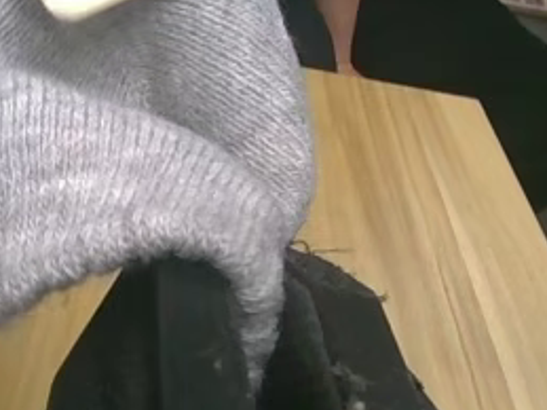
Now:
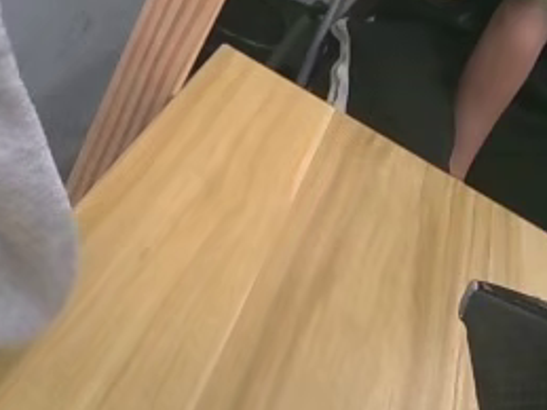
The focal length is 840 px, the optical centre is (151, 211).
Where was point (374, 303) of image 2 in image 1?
[331, 246]
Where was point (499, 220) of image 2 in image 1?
[417, 104]
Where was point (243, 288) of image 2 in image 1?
hidden
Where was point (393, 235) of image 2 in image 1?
[320, 164]
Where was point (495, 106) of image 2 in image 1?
out of view
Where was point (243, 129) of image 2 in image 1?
hidden
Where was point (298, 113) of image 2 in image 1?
hidden
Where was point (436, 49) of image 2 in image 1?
out of view
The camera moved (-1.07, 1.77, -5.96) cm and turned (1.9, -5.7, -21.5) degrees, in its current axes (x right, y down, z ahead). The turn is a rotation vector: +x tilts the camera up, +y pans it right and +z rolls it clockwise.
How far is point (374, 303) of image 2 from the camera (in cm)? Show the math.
In image 1: (331, 246)
Lens distortion: small
Corrected for the turn = (331, 246) rotated by (-1.9, 5.7, 21.5) degrees = (388, 356)
Parallax in y = 356 - 303 = 53 px
Pixels from centre = 356 - 211 = 145 px
Depth = (focal length × move down - pixels from centre × move ahead) / parallax = (840 × 1.77 - 145 × (-5.96)) / 53 = (1486.8 - (-864.2)) / 53 = 2351 / 53 = 44.4 cm
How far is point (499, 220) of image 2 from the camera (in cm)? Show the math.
In image 1: (417, 104)
Lens distortion: small
Corrected for the turn = (417, 104) rotated by (-1.9, 5.7, 21.5) degrees = (526, 253)
Parallax in y = 253 - 220 = 33 px
Pixels from centre = 253 - 211 = 42 px
Depth = (focal length × move down - pixels from centre × move ahead) / parallax = (840 × 1.77 - 42 × (-5.96)) / 33 = (1486.8 - (-250.32)) / 33 = 1737.12 / 33 = 52.6 cm
